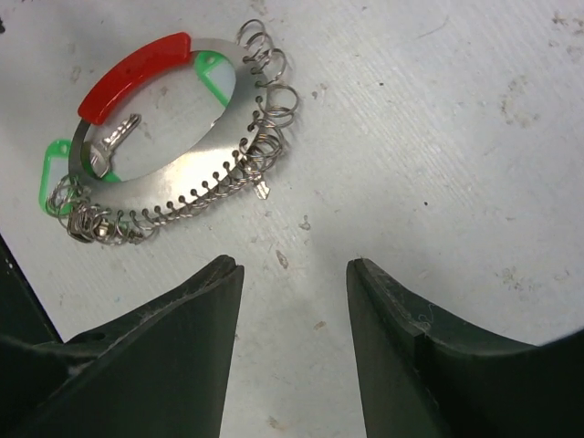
If this photo were printed across a two-page spread, which page would the green tag @ (57, 152) be on, right or left?
Left
If the gripper must move toward the silver key @ (102, 148), should it shift right or left in the camera image?
Left
If this image were spun half a turn, would the gripper appear right of the green tag @ (57, 152)?
No
Suppose the planner mirrors the frame horizontally. Which side, left or right, holds the silver key @ (102, 148)?
Right
